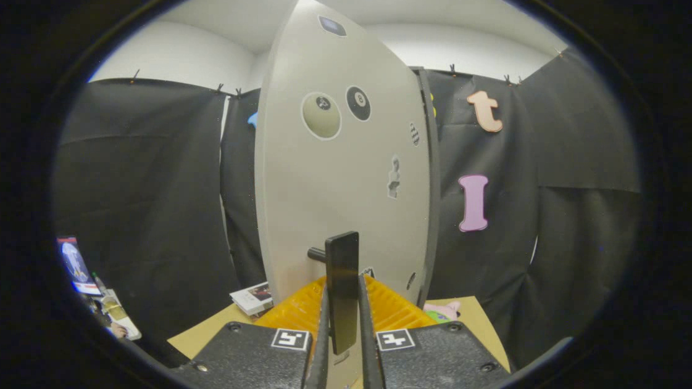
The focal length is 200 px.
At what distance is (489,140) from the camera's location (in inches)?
30.89

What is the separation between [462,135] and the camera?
0.824 meters

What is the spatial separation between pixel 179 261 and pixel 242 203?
534 millimetres

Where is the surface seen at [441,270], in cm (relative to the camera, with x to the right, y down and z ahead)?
(48.9, 43.8, 88.5)

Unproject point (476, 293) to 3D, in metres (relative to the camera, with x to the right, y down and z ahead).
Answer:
(0.709, 0.596, 0.789)

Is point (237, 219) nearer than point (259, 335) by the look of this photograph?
No

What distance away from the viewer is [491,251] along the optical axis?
78.1 cm

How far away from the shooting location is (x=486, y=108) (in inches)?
30.65

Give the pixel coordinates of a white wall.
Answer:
(189, 55)

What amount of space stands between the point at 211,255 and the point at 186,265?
174 mm

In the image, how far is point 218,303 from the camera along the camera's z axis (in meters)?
0.855

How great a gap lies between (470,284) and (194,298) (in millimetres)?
1509

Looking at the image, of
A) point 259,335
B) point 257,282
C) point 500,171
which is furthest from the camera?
point 257,282

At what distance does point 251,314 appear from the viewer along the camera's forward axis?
1.924 feet

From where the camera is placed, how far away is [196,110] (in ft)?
2.798

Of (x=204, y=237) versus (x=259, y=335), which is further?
(x=204, y=237)

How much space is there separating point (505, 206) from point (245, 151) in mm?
1404

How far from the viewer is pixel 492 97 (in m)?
0.763
